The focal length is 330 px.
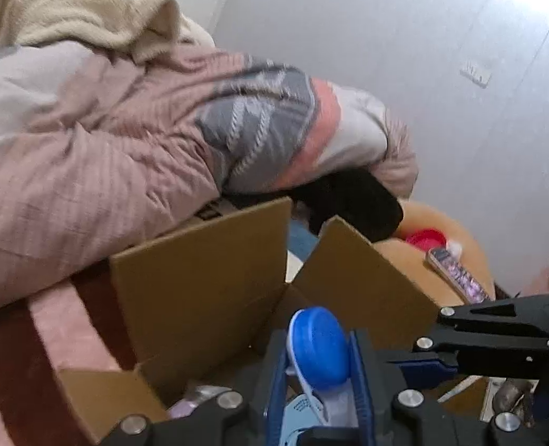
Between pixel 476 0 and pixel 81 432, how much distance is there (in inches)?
84.27

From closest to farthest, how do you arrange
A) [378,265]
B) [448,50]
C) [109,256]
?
[378,265], [109,256], [448,50]

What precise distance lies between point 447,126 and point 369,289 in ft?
5.559

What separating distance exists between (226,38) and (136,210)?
2.626 metres

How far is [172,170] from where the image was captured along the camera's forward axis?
38.6cm

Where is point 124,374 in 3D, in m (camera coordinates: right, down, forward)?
(-0.078, 0.073, 0.137)

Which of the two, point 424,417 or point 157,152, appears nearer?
point 424,417

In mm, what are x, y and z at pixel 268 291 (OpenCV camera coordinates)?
(-5, 52, 241)

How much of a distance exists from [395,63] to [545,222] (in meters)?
1.241

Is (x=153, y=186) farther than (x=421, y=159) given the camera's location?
No

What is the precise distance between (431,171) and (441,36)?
0.813 metres

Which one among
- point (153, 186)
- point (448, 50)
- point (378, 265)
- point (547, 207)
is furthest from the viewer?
point (448, 50)

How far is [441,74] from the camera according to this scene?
4.866 ft

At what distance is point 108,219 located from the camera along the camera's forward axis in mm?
316

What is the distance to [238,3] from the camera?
227.0 centimetres

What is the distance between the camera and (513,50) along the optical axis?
117.5 cm

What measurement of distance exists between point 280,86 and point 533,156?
4.988 feet

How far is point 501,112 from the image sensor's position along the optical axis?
4.343 feet

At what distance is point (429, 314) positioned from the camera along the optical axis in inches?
7.50

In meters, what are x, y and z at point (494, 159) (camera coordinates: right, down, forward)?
(1.153, -0.373, 1.409)

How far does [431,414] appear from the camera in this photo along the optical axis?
62mm

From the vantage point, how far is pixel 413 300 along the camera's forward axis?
19.6cm
